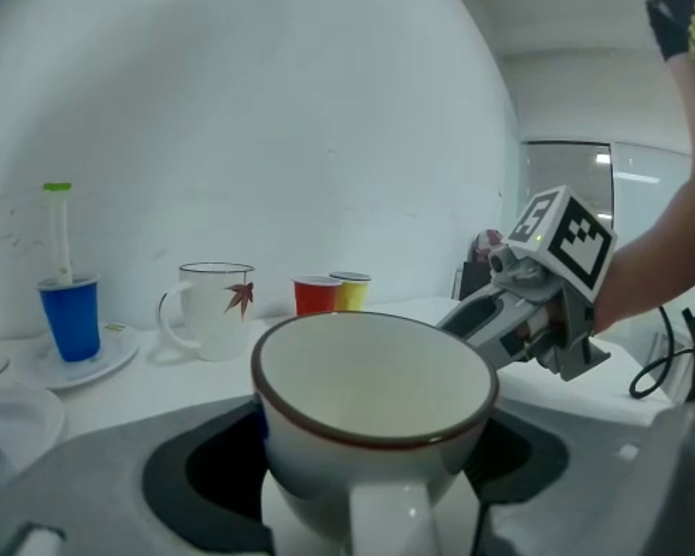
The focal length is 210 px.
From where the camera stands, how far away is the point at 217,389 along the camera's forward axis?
0.159 metres

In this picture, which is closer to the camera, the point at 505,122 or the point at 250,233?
the point at 250,233

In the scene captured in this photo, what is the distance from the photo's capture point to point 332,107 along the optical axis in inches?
14.03

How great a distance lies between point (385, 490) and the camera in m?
0.057

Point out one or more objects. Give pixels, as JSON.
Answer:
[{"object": "cup", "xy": [375, 412]}]

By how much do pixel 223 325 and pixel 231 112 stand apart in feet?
0.989

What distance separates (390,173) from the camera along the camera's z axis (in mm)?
490

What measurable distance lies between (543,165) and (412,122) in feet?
9.466

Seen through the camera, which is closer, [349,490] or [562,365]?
[349,490]

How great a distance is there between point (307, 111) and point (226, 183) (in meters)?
0.194

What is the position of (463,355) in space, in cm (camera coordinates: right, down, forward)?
(5.8, 3.9, 9.5)

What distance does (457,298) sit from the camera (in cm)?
86.0

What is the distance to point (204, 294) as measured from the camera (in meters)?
0.180

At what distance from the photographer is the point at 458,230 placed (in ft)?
2.622

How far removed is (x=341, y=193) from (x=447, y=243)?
1.686 feet

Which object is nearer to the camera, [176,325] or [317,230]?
[176,325]

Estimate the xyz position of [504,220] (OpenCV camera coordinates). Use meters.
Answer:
(1.154, -0.449, 1.327)

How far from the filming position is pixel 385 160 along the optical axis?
0.469m
